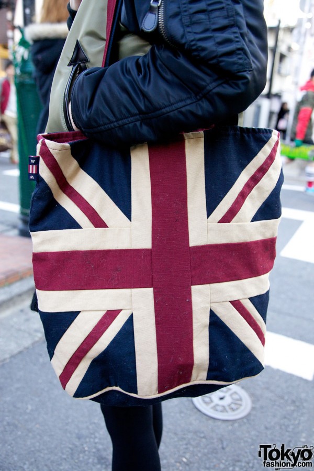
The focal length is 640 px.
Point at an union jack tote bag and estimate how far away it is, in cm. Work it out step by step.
Pixel: (155, 260)
Edges: (111, 404), (195, 132)
Apparent size = √((195 - 111)² + (404 - 132)²) = 285 px
Physical size ≈ 49.2 cm
Depth = focal length × physical size / apparent size = 640 × 49.2 / 285 = 110.5 cm
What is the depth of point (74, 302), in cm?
110.2
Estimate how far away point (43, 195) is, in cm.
109.0
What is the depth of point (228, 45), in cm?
102.0
